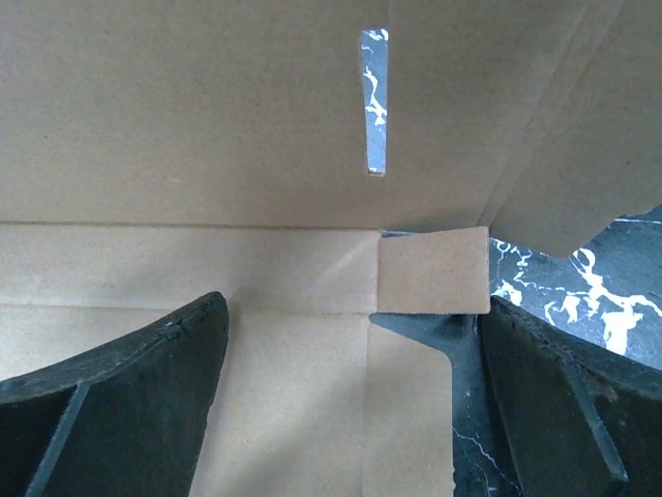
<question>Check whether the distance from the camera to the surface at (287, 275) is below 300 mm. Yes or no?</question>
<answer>yes</answer>
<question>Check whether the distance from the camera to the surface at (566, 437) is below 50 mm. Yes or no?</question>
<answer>no</answer>
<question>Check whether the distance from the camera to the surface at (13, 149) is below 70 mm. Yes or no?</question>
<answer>no</answer>
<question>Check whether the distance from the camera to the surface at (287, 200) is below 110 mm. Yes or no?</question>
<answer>no</answer>
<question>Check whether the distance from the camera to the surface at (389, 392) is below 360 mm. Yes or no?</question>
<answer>yes</answer>
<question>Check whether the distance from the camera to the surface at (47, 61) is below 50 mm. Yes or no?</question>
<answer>no</answer>
